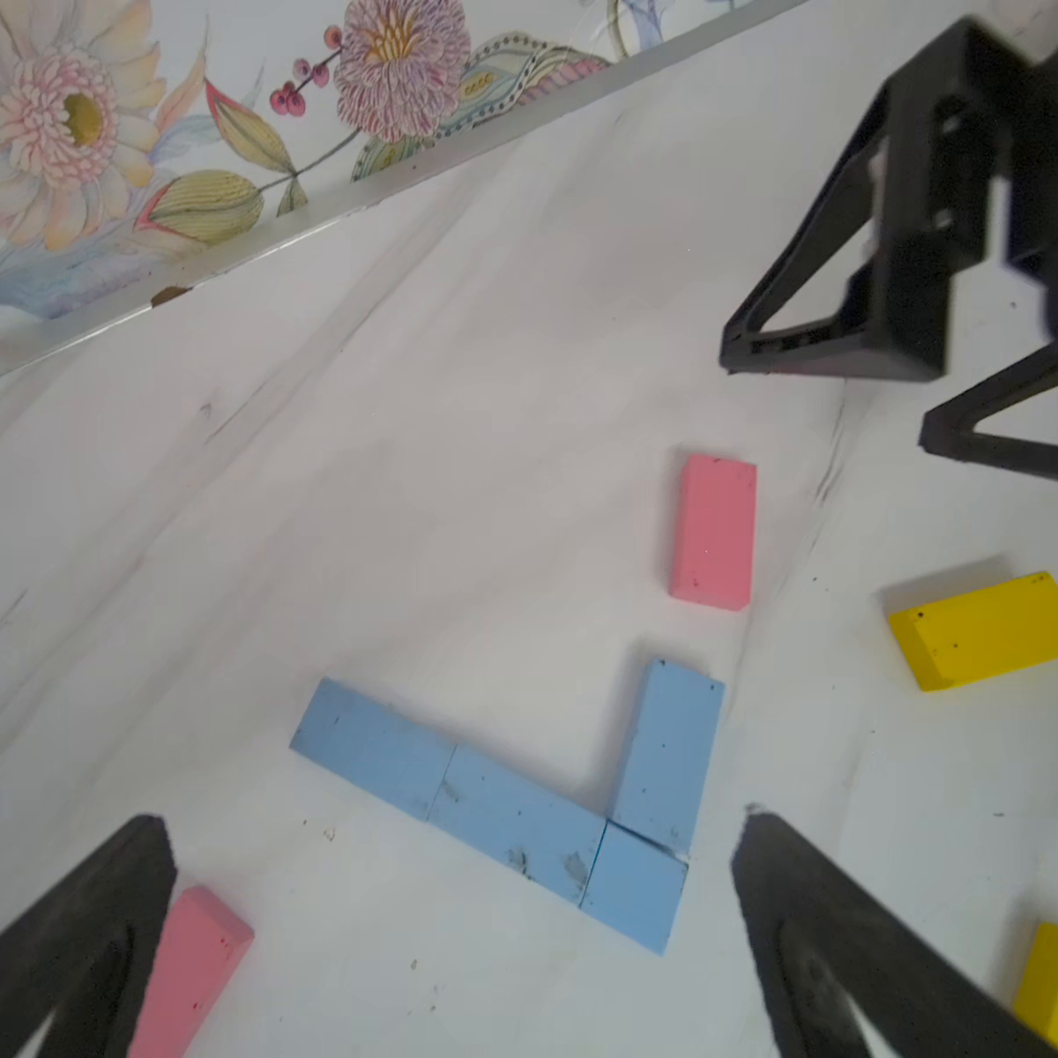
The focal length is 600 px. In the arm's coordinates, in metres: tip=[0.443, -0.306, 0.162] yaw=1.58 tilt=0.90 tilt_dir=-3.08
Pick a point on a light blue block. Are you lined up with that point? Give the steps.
Light blue block: at (354, 736)
Spot straight below the gripper: (480, 825)
Error right in the image ≈ -0.049 m
Error up in the image ≈ 0.029 m
Image right, in the arm's axes = (cos(yaw), sin(yaw)) = (cos(1.58), sin(1.58)) = (-0.009, 1.000)
Image up, in the arm's axes = (-sin(yaw), cos(yaw)) = (-1.000, -0.009)
Move = error right * image right + error up * image up = -0.049 * (-0.009, 1.000) + 0.029 * (-1.000, -0.009) = (-0.029, -0.049) m
New position = tip + move = (0.443, -0.306) + (-0.029, -0.049) = (0.414, -0.355) m
Distance to move = sqrt((-0.029)^2 + (-0.049)^2) = 0.057 m
Lined up (within 0.02 m)? 0.057 >= 0.02, so no
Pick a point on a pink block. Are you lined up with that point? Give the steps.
Pink block: at (719, 482)
Spot straight below the gripper: (480, 825)
Error right in the image ≈ 0.108 m
Error up in the image ≈ 0.127 m
Image right, in the arm's axes = (cos(yaw), sin(yaw)) = (cos(1.58), sin(1.58)) = (-0.009, 1.000)
Image up, in the arm's axes = (-sin(yaw), cos(yaw)) = (-1.000, -0.009)
Move = error right * image right + error up * image up = 0.108 * (-0.009, 1.000) + 0.127 * (-1.000, -0.009) = (-0.128, 0.107) m
New position = tip + move = (0.443, -0.306) + (-0.128, 0.107) = (0.315, -0.199) m
Distance to move = sqrt((-0.128)^2 + 0.107^2) = 0.167 m
Lined up (within 0.02 m)? 0.167 >= 0.02, so no
